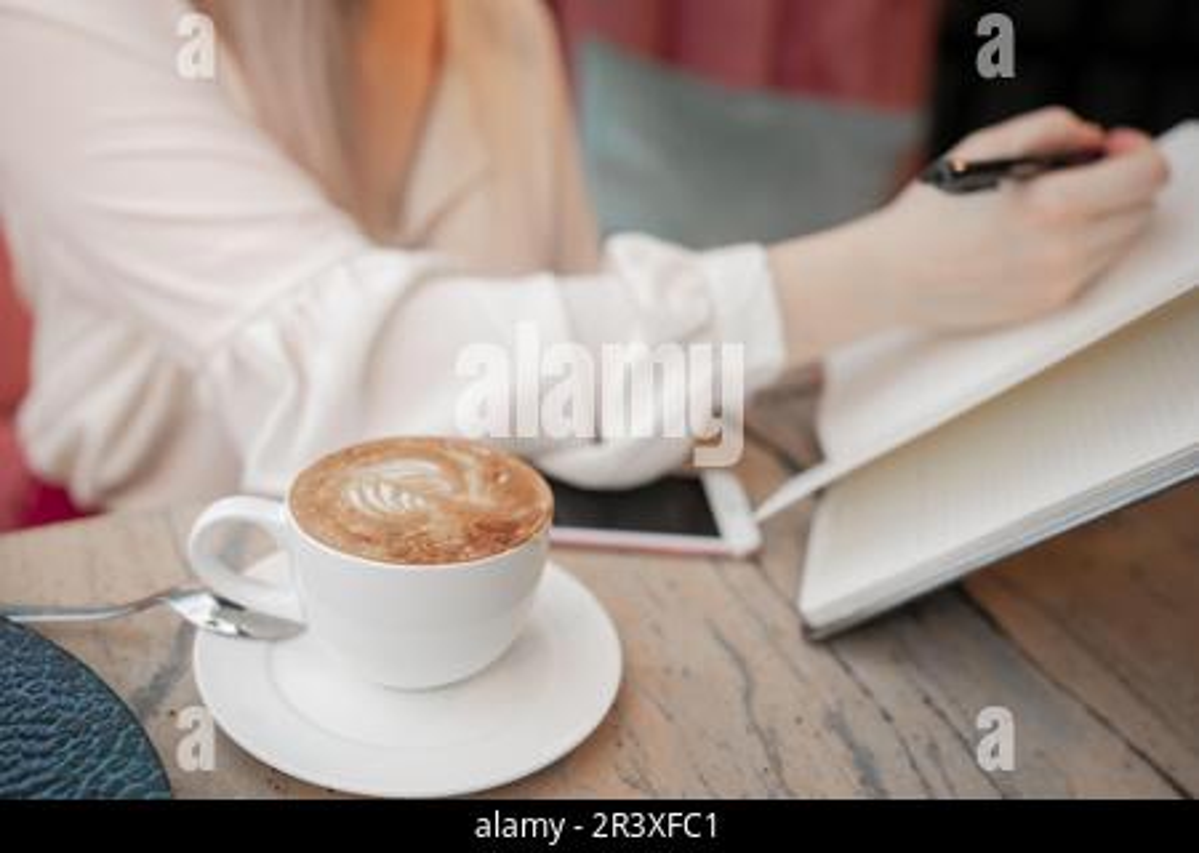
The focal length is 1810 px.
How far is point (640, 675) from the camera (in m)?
0.672
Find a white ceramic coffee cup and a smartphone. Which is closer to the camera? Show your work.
White ceramic coffee cup: pixel (379, 598), depth ≈ 60.4 cm
Smartphone: pixel (659, 515), depth ≈ 77.6 cm
Compare the depths: 60.4 < 77.6
Closer to the camera: white ceramic coffee cup
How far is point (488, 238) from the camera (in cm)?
109.6
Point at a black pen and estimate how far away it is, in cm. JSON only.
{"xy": [1000, 169], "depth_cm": 79.8}
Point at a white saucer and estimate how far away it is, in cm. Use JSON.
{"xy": [419, 721], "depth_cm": 62.4}
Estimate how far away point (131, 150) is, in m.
0.813
